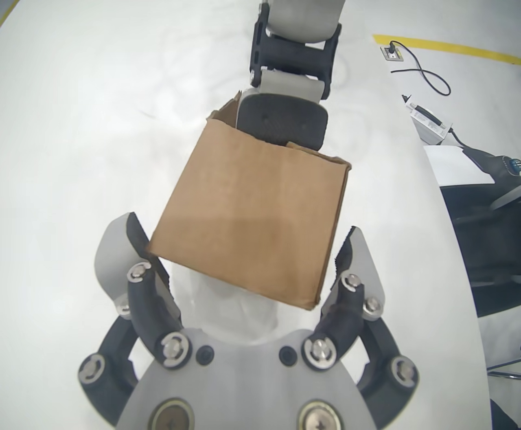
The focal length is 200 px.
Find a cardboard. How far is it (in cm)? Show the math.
Location: (250, 215)
Edge pixels: (184, 169), (335, 227)
Apparent span = √((335 − 184)² + (227 − 169)²) = 162 px
Physical span ≈ 8.6 cm
Distance from the camera = focal length × physical span / apparent span = 200 × 8.6 / 162 = 10.6 cm
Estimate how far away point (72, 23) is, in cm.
24.6
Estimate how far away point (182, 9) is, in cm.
25.6
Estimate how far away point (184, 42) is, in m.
0.237
